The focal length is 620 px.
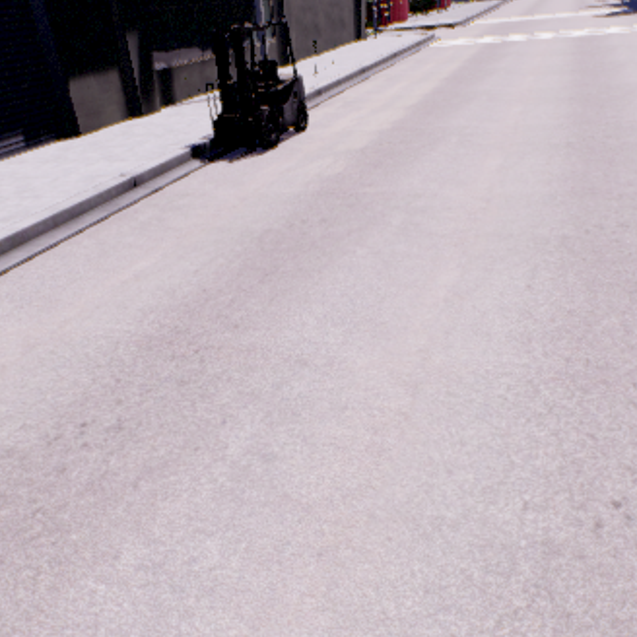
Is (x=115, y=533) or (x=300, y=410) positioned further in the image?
(x=300, y=410)

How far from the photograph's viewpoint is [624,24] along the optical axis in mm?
33320

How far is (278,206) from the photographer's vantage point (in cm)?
969

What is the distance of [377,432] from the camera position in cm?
433

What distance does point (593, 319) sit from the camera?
18.3 feet

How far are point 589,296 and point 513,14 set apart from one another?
51.4 meters

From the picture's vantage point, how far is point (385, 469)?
3956 mm

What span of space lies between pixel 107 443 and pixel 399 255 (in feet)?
13.7

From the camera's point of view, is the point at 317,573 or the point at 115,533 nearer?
the point at 317,573

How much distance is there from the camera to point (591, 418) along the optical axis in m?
4.27

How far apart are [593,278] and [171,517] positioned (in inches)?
189

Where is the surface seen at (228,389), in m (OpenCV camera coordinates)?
(-0.74, 0.60, 5.02)

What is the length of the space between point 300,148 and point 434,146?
2774 mm

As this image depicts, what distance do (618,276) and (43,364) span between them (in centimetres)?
563

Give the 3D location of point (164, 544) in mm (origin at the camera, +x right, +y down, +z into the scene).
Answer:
(-908, 1336, 3493)

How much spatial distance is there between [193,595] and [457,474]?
1771mm

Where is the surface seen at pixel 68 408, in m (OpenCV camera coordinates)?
(-2.02, 0.75, 4.96)

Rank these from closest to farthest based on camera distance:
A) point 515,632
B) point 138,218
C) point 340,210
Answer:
point 515,632, point 340,210, point 138,218

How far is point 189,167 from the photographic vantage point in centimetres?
1238

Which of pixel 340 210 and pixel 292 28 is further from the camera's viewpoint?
pixel 292 28

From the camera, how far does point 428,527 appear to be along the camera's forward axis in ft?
11.3

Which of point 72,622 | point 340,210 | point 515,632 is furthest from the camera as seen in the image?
point 340,210

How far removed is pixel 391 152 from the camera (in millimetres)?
12322
